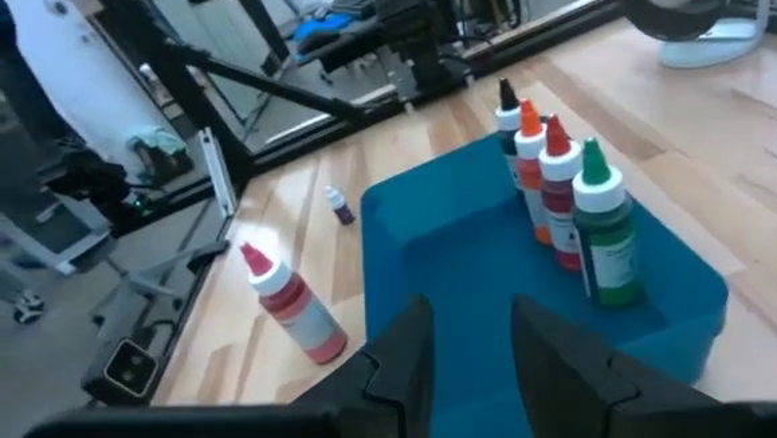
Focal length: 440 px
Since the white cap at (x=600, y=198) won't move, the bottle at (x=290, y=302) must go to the right in the image to meet it.
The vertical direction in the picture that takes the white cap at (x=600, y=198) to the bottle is down.
